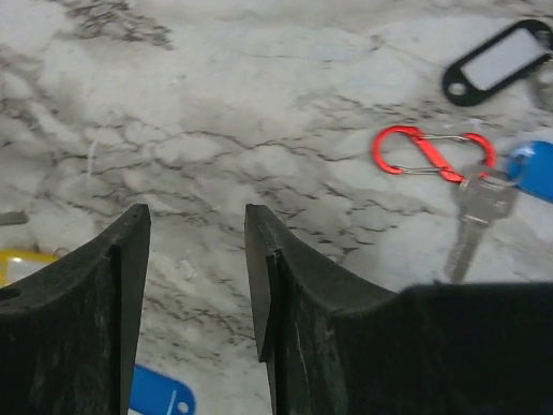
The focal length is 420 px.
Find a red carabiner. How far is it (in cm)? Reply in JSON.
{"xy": [442, 167], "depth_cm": 18.8}
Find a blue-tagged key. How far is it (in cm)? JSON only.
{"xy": [532, 162], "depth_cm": 17.5}
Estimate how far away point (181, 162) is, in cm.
22.1
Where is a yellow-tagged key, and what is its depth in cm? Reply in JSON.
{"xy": [11, 265], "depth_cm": 23.2}
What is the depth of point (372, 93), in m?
0.199
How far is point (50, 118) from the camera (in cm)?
24.2
